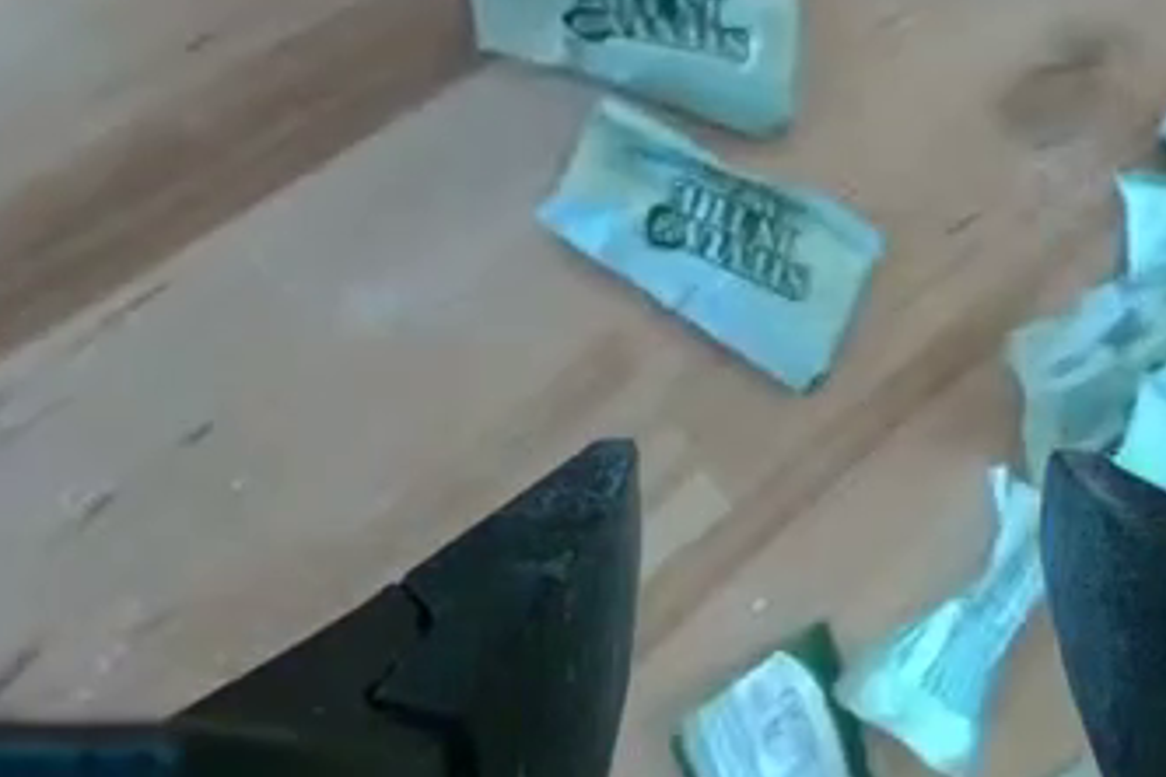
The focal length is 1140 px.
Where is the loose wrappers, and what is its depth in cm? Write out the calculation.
Pixel: (709, 232)
Edge pixels: (573, 161), (851, 315)
Span in the image = √((851 - 573)² + (315 - 161)²) = 318 px
True span ≈ 5.9 cm
Depth = focal length × true span / span in the image = 1140 × 5.9 / 318 = 21.2 cm
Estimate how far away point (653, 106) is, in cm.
20.0
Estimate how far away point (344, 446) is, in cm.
17.6
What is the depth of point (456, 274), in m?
0.18
